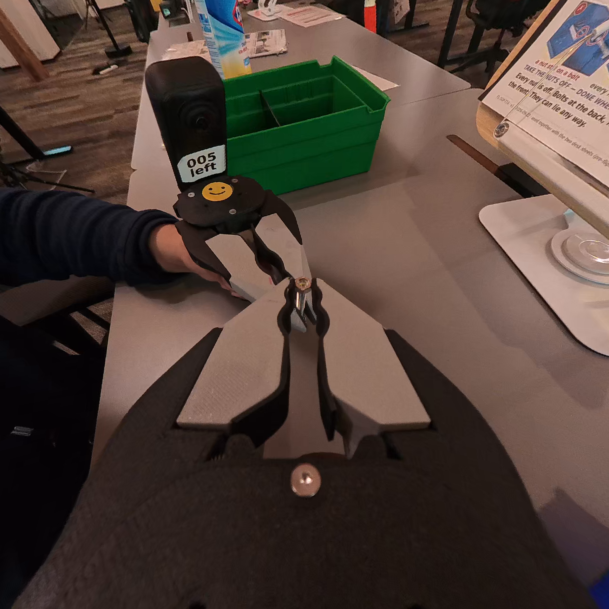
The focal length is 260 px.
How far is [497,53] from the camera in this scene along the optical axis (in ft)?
7.037

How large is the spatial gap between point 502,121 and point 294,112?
37.8cm

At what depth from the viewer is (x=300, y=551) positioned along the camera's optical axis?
0.041 metres

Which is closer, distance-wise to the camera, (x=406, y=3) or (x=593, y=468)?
(x=593, y=468)

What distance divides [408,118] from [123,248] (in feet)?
1.862

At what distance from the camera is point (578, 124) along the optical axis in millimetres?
205

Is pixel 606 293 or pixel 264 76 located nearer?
pixel 606 293

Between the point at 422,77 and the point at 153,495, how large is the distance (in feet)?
2.863

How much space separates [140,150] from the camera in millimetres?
545

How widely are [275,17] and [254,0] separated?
618 mm

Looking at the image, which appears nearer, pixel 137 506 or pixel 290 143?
pixel 137 506

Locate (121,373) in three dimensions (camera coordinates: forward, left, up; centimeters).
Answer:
(27.5, 19.7, -7.5)

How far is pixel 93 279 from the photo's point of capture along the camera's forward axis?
1.414 feet

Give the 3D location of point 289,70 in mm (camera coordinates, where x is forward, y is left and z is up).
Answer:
(442, 26, 405)

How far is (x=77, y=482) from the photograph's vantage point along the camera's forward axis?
28.6 centimetres

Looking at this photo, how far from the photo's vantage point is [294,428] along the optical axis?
231mm

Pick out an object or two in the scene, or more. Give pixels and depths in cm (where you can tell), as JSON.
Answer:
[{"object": "cleaning bottle", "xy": [224, 36], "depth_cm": 52.5}, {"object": "green divided bin", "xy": [306, 145], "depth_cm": 35.5}, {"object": "white stand", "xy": [527, 263], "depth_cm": 30.0}, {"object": "bolt", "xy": [302, 298]}]

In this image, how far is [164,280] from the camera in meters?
0.329
